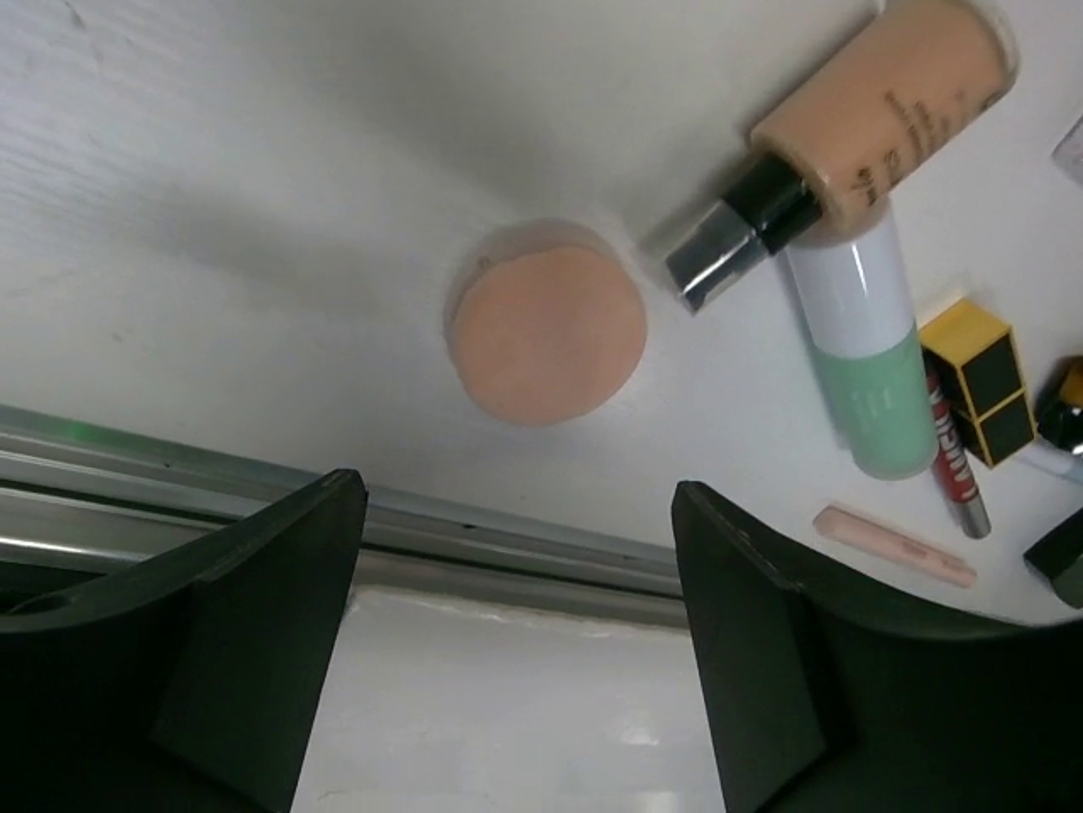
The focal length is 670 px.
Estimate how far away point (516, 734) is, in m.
0.32
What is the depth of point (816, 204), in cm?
17.0
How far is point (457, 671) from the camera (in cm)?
27.9
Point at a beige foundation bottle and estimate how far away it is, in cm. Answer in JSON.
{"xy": [931, 63], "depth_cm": 15.4}
